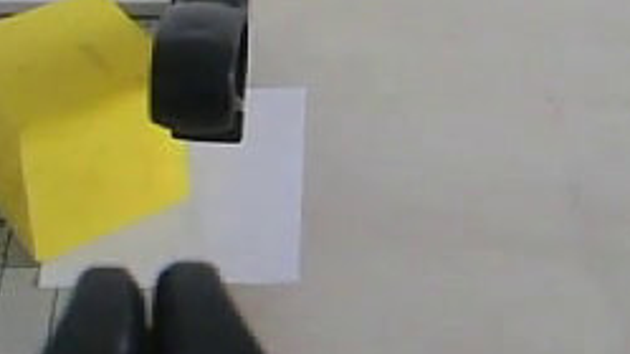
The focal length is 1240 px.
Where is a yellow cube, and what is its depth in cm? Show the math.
Pixel: (72, 160)
Edge pixels: (29, 10), (104, 233)
Span in the image = sqrt((104 - 29)^2 + (233 - 10)^2) = 235 px
True span: about 8.3 cm
Distance from the camera = focal length * true span / span in the image = 1240 * 8.3 / 235 = 43.8 cm
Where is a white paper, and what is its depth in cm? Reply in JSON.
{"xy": [236, 226], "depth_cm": 46.5}
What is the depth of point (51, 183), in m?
0.41
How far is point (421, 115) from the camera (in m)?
0.55
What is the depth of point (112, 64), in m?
0.42
